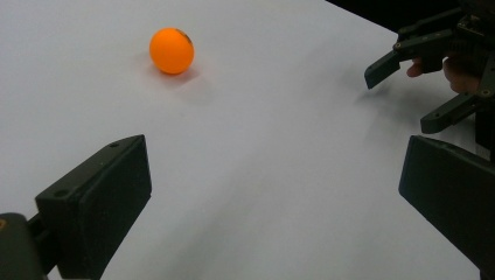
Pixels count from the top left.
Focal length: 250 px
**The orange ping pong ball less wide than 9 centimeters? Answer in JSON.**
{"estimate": true}

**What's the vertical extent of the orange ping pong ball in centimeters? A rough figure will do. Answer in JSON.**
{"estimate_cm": 4}

